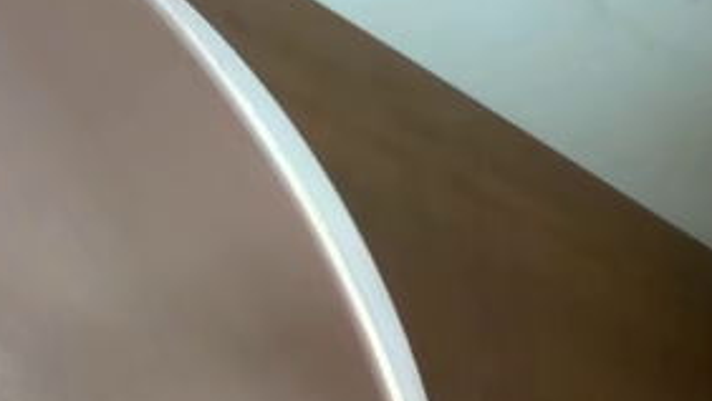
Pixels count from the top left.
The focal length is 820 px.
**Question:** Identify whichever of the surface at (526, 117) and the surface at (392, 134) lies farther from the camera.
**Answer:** surface at (526, 117)

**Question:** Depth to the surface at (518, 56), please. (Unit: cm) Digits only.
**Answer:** 65.0

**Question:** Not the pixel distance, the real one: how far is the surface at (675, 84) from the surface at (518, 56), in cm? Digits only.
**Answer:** 13.7

